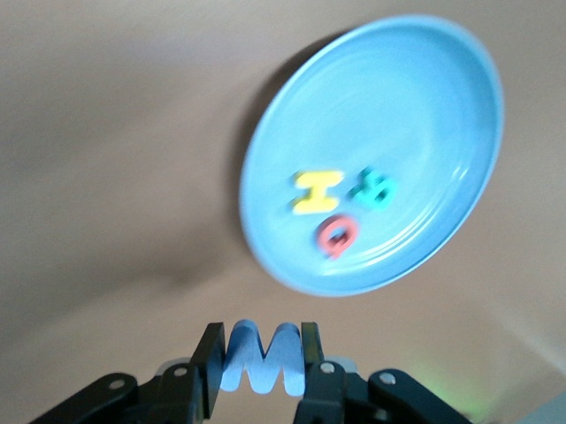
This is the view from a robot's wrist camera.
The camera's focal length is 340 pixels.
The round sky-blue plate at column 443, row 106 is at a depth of 24.2 centimeters.
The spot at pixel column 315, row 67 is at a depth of 19.2 centimeters.
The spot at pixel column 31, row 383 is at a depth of 24.2 centimeters.
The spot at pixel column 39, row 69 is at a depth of 16.0 centimeters.
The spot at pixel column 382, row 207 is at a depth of 26.3 centimeters.
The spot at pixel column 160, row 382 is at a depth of 11.0 centimeters.
